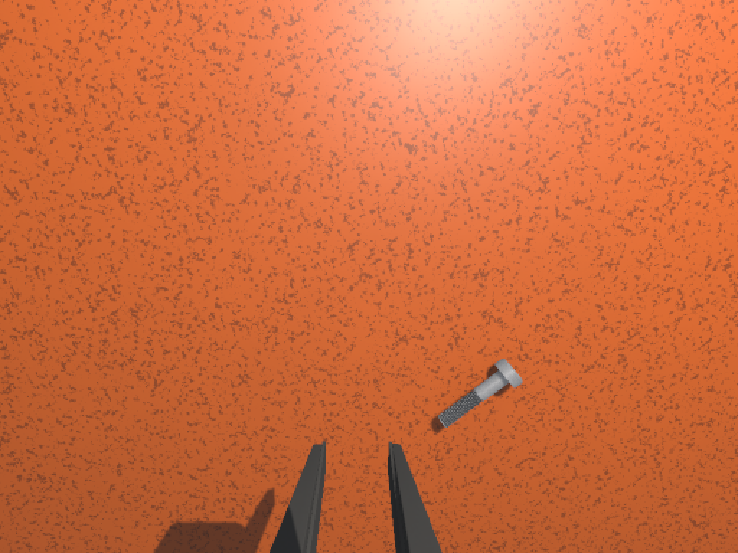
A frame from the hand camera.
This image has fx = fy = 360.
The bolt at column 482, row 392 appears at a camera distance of 237 millimetres.
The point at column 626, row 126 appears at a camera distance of 218 millimetres.
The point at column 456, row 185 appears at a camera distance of 222 millimetres.
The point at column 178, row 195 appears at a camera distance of 219 millimetres.
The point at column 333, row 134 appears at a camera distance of 214 millimetres.
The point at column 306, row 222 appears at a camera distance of 224 millimetres.
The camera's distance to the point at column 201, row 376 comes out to 243 millimetres.
